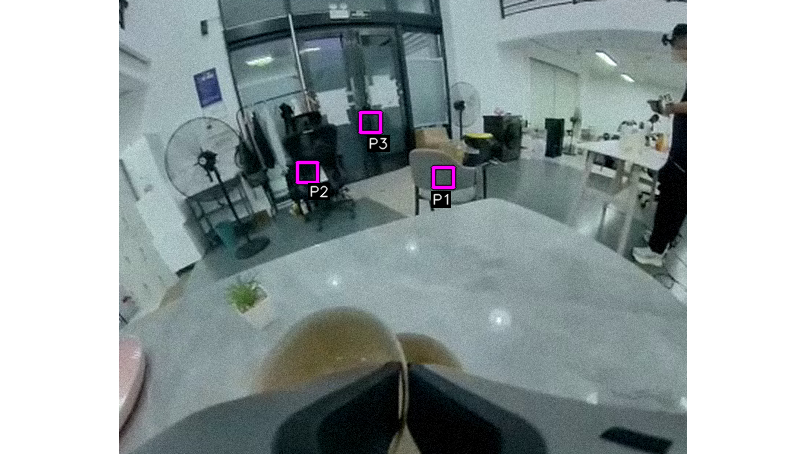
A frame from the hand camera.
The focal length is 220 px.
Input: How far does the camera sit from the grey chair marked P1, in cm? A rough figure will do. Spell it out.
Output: one hundred thirty-one centimetres
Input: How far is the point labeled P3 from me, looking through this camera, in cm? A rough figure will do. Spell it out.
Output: three hundred fifty-three centimetres
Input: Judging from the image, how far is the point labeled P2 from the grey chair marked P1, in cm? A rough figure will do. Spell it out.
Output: one hundred forty-two centimetres
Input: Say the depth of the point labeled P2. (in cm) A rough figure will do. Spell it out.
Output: two hundred seven centimetres
